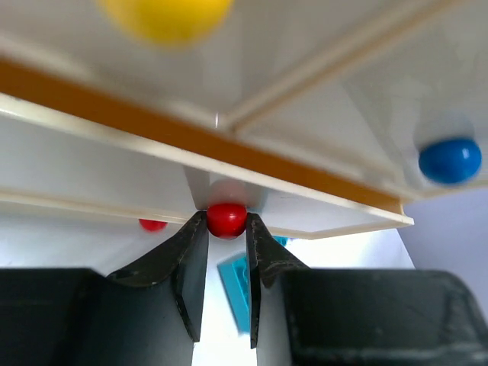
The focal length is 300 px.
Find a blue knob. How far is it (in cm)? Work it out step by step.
Position in the image: (450, 162)
Endpoints: (447, 140), (454, 183)
Apparent span = sqrt((454 - 447)**2 + (183 - 140)**2) = 44 px
Actual span ~ 1.6 cm
Depth = focal length * actual span / apparent span = 300 * 1.6 / 44 = 10.9 cm
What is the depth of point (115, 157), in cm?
8.5
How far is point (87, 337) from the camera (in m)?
0.04
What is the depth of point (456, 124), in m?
0.09
